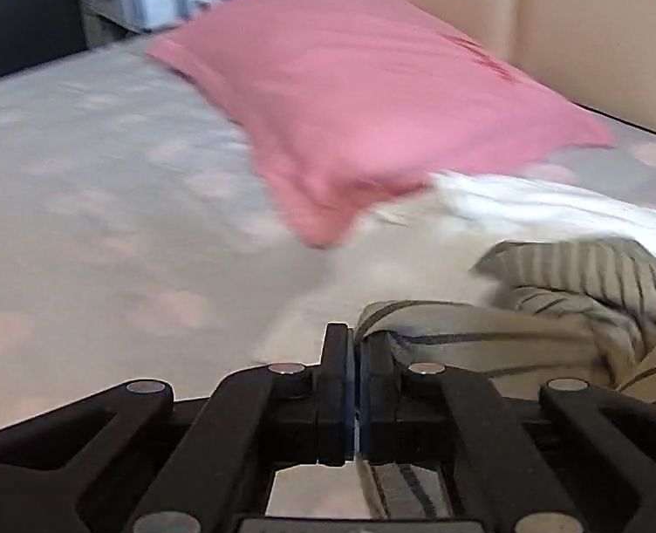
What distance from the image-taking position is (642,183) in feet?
2.641

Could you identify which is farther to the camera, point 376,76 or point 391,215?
point 376,76

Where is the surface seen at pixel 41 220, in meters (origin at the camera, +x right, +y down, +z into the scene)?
(-0.382, -0.053, 0.807)

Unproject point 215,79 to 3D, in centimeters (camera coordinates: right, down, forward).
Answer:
(-19.8, -32.1, 108.7)

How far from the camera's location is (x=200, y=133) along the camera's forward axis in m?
1.013

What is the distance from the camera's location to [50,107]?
1163mm

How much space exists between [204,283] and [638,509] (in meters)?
0.647

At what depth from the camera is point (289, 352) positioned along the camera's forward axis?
0.579 meters

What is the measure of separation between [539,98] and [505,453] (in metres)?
0.862

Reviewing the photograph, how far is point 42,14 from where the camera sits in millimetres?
2116

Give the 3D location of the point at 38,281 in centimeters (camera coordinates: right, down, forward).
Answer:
(-33.2, 2.4, 69.6)

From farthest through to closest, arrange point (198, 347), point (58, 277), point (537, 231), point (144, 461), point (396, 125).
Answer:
point (396, 125), point (58, 277), point (198, 347), point (537, 231), point (144, 461)

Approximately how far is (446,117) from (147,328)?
1.499 feet

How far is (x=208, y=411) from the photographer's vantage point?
0.090 meters

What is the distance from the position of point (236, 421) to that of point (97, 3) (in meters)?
2.170

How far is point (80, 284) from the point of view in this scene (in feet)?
2.257

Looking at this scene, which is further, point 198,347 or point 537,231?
point 198,347

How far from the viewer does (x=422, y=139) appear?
79.8cm

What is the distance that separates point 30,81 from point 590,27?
45.79 inches

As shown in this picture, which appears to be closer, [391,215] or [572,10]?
[391,215]

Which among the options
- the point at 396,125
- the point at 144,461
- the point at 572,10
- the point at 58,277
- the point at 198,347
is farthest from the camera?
the point at 572,10

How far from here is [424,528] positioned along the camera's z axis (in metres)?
0.063

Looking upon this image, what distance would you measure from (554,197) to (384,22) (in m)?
0.555
